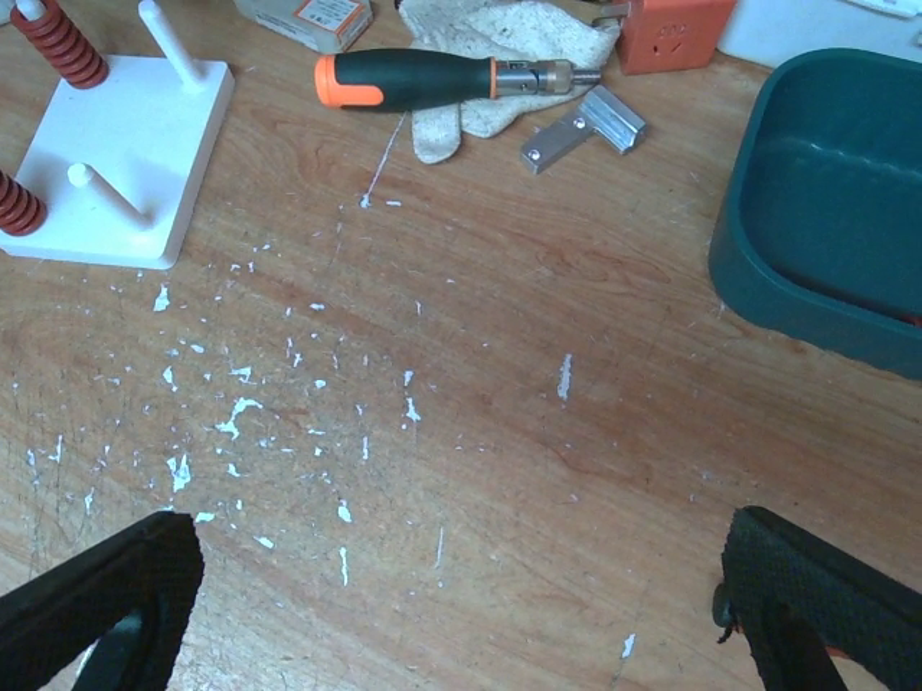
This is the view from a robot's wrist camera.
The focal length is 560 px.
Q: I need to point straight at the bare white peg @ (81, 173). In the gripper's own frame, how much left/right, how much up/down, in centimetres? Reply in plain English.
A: Aligning the claw with the bare white peg @ (81, 173) in gripper coordinates takes 20.5 centimetres left and 2.0 centimetres up.
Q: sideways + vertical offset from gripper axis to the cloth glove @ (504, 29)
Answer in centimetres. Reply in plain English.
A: The sideways and vertical offset from the gripper's axis to the cloth glove @ (504, 29) is 2.6 centimetres right and 9.3 centimetres up.
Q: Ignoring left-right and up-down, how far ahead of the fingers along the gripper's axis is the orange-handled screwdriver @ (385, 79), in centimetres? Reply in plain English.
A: Counting only the direction the gripper points, the orange-handled screwdriver @ (385, 79) is ahead of the jaw tips by 32.1 centimetres.
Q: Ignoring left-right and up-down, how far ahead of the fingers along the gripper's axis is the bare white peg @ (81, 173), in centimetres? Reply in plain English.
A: Counting only the direction the gripper points, the bare white peg @ (81, 173) is ahead of the jaw tips by 23.0 centimetres.
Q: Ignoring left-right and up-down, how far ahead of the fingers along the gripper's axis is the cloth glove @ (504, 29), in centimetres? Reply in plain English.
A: Counting only the direction the gripper points, the cloth glove @ (504, 29) is ahead of the jaw tips by 37.8 centimetres.
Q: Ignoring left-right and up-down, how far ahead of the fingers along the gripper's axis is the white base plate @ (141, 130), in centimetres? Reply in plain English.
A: Counting only the direction the gripper points, the white base plate @ (141, 130) is ahead of the jaw tips by 32.9 centimetres.
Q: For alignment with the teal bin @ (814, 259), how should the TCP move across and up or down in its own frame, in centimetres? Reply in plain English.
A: The in-plane displacement from the gripper axis to the teal bin @ (814, 259) amounts to 21.1 centimetres right and 3.4 centimetres down.
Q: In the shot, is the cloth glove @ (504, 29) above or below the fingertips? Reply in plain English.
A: In the shot, the cloth glove @ (504, 29) is above the fingertips.
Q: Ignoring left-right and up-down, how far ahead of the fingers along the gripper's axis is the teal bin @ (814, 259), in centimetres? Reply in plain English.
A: Counting only the direction the gripper points, the teal bin @ (814, 259) is ahead of the jaw tips by 25.6 centimetres.
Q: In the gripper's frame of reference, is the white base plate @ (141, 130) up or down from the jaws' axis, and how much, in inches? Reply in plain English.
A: For the arm to point straight at the white base plate @ (141, 130), its up/down shift in gripper coordinates is 1.2 inches up.
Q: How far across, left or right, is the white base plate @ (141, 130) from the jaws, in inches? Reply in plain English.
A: Compared with the fingertips, the white base plate @ (141, 130) sits off to the side by 8.7 inches left.
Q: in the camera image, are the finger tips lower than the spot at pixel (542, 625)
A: No.
